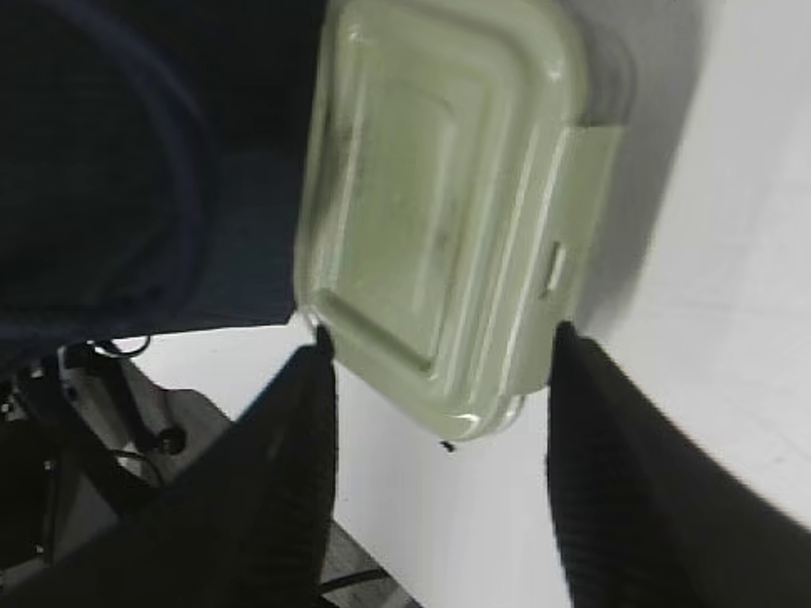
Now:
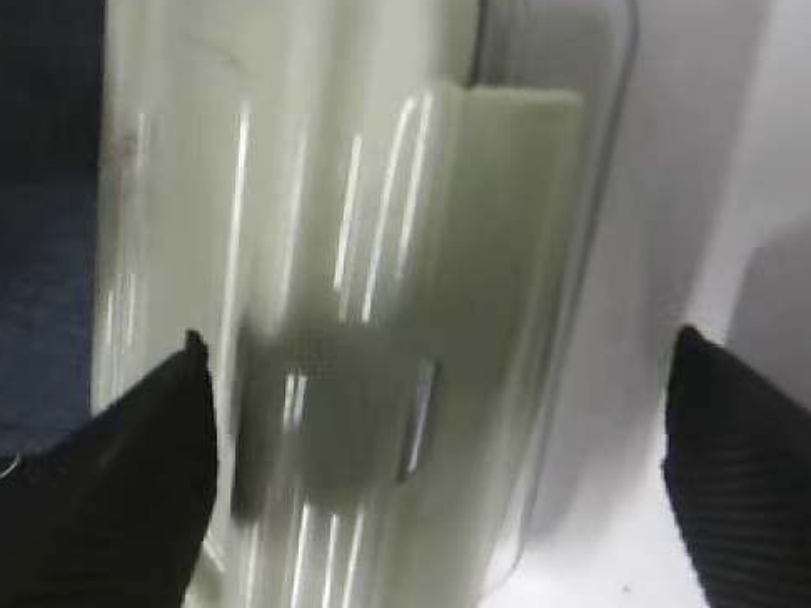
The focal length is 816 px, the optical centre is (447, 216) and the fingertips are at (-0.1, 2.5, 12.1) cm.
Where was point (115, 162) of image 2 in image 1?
[335, 142]
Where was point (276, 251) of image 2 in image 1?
[478, 198]
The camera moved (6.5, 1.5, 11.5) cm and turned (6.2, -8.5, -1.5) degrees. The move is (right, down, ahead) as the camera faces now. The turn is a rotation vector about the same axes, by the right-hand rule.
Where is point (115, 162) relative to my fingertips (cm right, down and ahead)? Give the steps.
In image 1: (335, 142)
Lens distortion: small
Corrected for the turn = (335, 142) rotated by (-6.2, 8.5, 1.5) degrees = (458, 230)
Parallax in x = 458 - 115 = 343 px
Pixels from centre = 458 - 447 = 11 px
Depth = (focal length · move right - pixels from centre · move ahead) / parallax = (816 · 6.5 - 11 · 11.5) / 343 = (5304 - 126.5) / 343 = 5177.5 / 343 = 15.1 cm
Right of the camera = (x - centre x) · depth / focal length = (115 - 447) · 15.1 / 816 = -6.1 cm
Down from the camera = (y - centre y) · depth / focal length = (162 - 216) · 15.1 / 816 = -1.0 cm
Offset = (right, down, depth) - fingertips = (-6.1, -1.0, 15.1) - (-0.1, 2.5, 12.1) = (-6.0, -3.5, 3.0) cm
Between the fingers? no
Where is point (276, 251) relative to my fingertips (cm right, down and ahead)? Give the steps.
In image 1: (478, 198)
Lens distortion: small
Corrected for the turn = (478, 198) rotated by (-6.2, 8.5, 1.5) degrees = (601, 290)
Parallax in x = 601 - 276 = 325 px
Pixels from centre = 601 - 447 = 154 px
Depth = (focal length · move right - pixels from centre · move ahead) / parallax = (816 · 6.5 - 154 · 11.5) / 325 = (5304 - 1771) / 325 = 3533 / 325 = 10.9 cm
Right of the camera = (x - centre x) · depth / focal length = (276 - 447) · 10.9 / 816 = -2.3 cm
Down from the camera = (y - centre y) · depth / focal length = (251 - 216) · 10.9 / 816 = 0.5 cm
Offset = (right, down, depth) - fingertips = (-2.3, 0.5, 10.9) - (-0.1, 2.5, 12.1) = (-2.2, -2.0, -1.2) cm
Between the fingers? no
